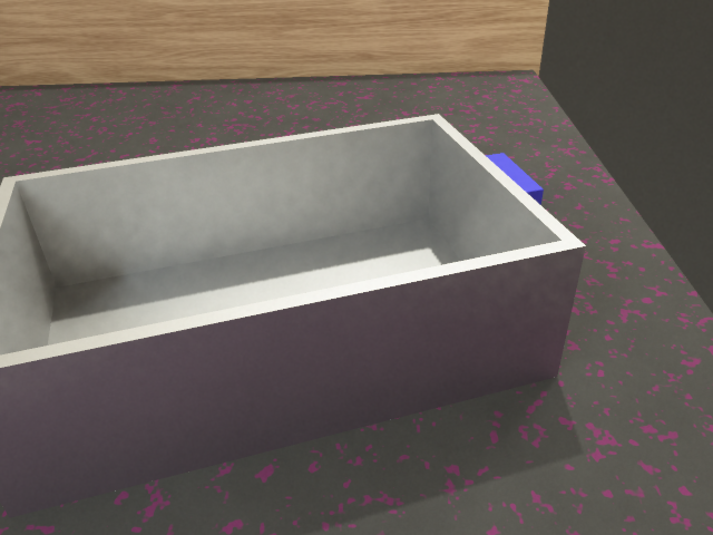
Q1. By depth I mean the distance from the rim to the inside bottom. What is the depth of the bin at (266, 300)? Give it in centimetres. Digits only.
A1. 8

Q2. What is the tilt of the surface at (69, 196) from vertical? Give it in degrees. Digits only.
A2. 0

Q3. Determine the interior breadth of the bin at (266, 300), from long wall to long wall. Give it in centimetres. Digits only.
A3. 17

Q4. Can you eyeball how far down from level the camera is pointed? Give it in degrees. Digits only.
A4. 35

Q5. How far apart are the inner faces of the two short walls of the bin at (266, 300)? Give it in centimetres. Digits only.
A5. 27

